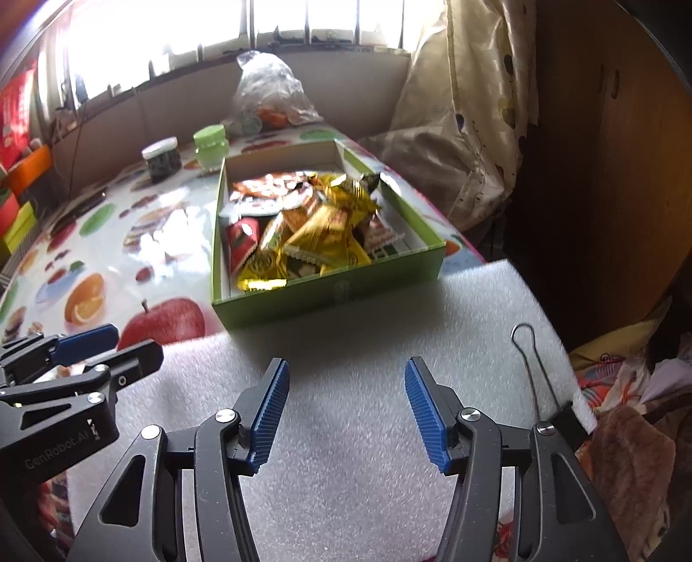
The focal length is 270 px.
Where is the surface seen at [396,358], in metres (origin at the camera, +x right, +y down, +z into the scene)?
(0.028, 0.035, 0.141)

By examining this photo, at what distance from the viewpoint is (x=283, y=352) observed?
145 millimetres

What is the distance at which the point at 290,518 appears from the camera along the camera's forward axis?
0.085 metres

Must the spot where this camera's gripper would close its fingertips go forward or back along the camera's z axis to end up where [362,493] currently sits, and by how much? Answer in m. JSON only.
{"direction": "back", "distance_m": 0.034}

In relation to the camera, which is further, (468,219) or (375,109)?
(375,109)

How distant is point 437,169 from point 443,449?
0.630 metres

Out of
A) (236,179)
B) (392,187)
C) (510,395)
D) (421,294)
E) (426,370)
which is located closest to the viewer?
(426,370)

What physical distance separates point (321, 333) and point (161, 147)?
17.22 inches

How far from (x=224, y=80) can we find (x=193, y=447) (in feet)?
2.475

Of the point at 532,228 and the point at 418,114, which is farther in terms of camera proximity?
the point at 532,228

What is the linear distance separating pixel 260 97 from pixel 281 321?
0.522m

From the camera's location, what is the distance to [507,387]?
0.410 ft

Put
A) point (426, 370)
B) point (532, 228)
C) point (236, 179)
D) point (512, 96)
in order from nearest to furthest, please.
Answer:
point (426, 370), point (236, 179), point (512, 96), point (532, 228)

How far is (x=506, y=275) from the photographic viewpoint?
6.87 inches

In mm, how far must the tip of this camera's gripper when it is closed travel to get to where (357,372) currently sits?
10

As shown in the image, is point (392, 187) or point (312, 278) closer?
point (312, 278)

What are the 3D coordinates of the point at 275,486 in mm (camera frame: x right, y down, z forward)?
(-32, 88, 95)

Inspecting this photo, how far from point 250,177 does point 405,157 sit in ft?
1.408

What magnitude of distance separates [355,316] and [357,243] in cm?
5.7

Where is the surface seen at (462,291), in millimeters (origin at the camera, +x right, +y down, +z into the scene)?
(79, -2, 168)

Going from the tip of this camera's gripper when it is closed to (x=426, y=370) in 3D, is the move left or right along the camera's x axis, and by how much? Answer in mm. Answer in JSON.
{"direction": "right", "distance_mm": 31}

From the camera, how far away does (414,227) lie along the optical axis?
192 mm

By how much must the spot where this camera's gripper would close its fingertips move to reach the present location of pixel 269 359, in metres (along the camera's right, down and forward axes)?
(-0.043, 0.000, 0.012)

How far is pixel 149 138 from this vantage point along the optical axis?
0.472m

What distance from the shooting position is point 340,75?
0.540 m

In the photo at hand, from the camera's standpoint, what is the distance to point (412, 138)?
55.6 cm

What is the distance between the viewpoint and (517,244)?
713mm
